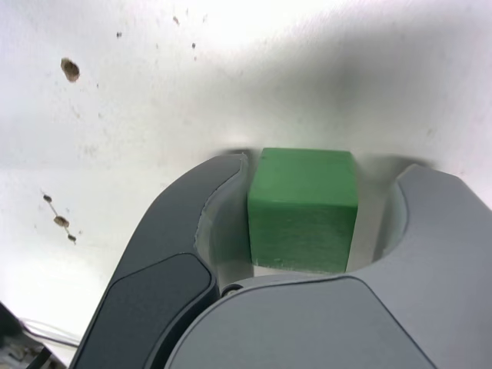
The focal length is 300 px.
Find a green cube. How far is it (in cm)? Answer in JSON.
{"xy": [303, 192], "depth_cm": 11.3}
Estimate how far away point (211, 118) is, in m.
0.140
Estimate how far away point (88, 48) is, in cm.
13.3
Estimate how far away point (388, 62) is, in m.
0.111
